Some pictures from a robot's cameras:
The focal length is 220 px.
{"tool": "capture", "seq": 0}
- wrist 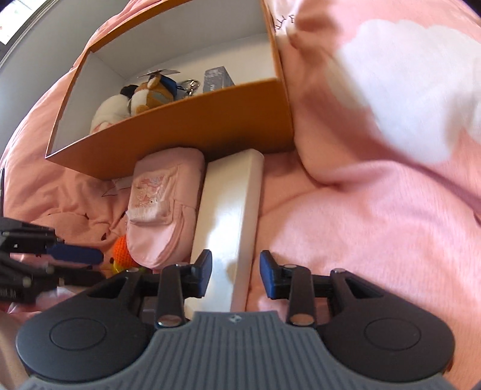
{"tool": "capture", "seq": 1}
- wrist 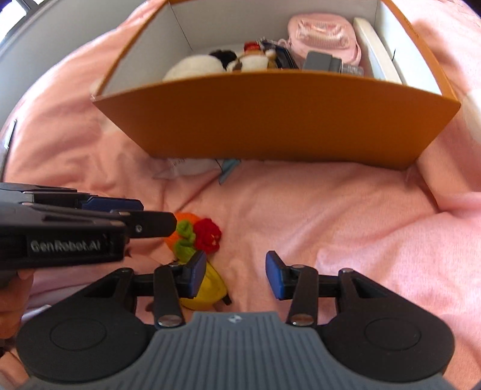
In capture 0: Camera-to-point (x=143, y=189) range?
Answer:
0.219 m
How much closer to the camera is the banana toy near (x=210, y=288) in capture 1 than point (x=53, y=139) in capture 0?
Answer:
0.036 m
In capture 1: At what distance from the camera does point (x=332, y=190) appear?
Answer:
0.181 m
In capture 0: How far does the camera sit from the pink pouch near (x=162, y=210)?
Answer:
0.196 m
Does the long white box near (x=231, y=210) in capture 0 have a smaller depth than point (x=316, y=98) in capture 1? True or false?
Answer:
false
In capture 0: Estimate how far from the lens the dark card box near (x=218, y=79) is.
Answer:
0.210 m
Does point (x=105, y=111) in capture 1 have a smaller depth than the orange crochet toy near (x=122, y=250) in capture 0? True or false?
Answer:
true
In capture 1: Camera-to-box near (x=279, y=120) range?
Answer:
0.158 m
